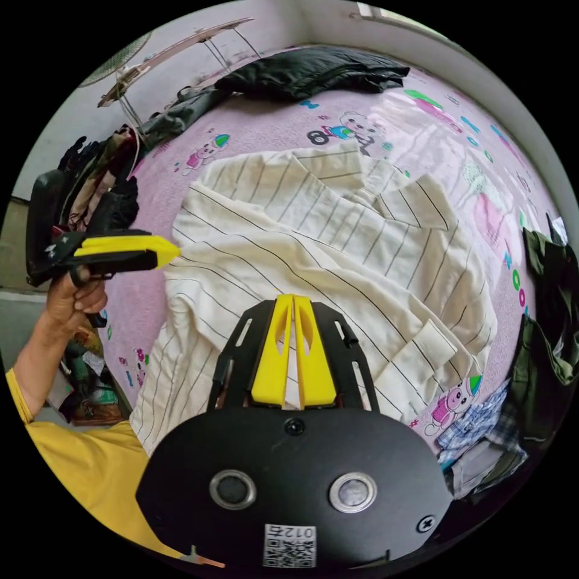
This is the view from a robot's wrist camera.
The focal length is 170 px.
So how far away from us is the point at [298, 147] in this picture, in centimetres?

21

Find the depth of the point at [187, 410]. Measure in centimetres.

20

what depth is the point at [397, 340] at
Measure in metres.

0.15

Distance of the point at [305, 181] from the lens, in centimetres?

19

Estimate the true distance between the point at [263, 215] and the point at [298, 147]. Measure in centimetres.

15

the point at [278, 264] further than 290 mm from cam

nope

